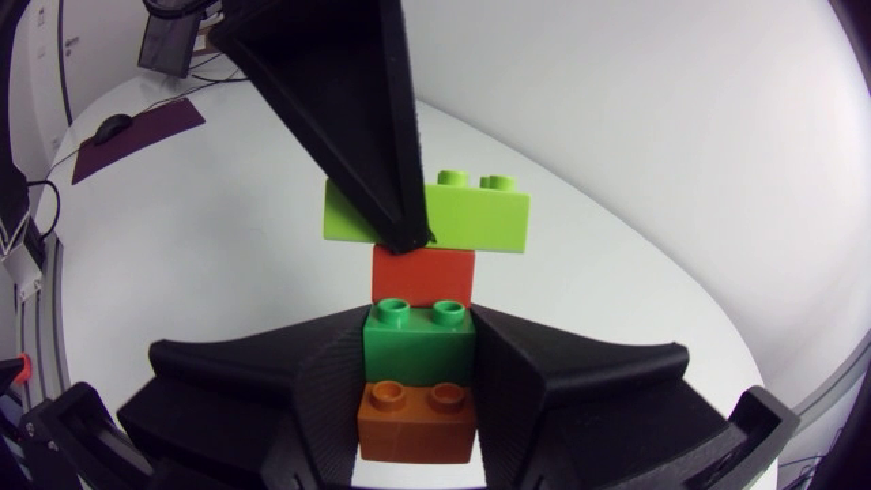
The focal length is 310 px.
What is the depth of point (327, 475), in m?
0.049
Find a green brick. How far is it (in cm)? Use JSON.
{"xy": [418, 335], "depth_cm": 8.3}
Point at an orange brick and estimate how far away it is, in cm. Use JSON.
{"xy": [417, 421], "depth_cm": 7.0}
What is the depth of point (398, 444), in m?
0.071
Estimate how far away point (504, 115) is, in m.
0.667
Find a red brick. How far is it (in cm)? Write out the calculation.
Pixel: (425, 276)
Opposite edges: (371, 274), (472, 281)
Size in the image = √((472 − 371)² + (281 − 274)²) = 101 px
True size ≈ 3.1 cm
Distance from the camera = focal length × true size ÷ size in the image = 310 × 3.1 ÷ 101 = 9.5 cm
